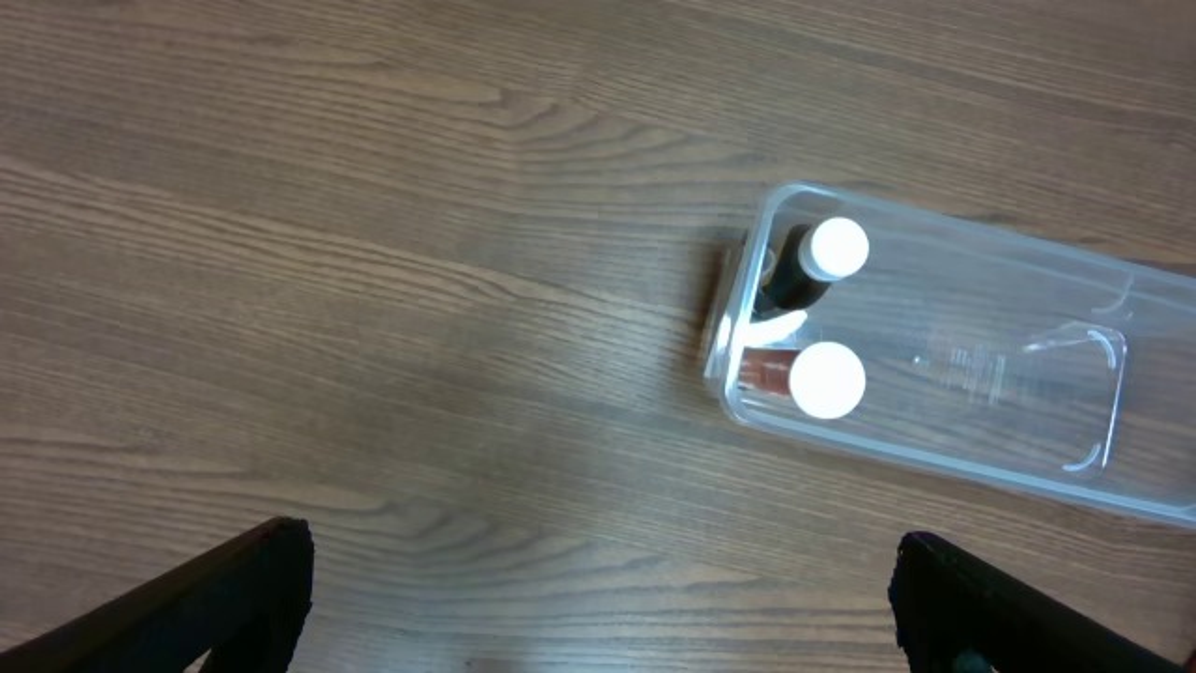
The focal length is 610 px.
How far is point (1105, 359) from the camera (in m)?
0.429
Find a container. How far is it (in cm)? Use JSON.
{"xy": [1019, 335], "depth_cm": 42.6}
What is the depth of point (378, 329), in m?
0.398
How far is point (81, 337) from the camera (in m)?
0.386
